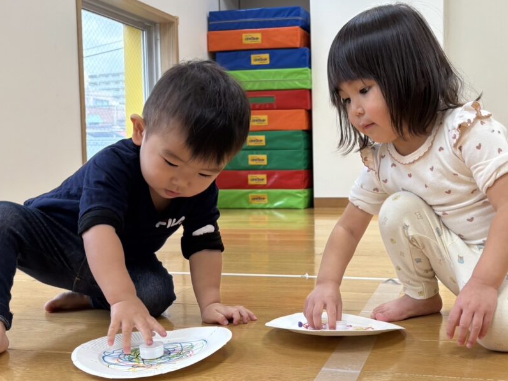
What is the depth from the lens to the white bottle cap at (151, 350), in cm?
83.2
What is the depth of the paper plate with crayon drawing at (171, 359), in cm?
84.5
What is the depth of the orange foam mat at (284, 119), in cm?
343.0
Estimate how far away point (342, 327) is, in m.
0.946
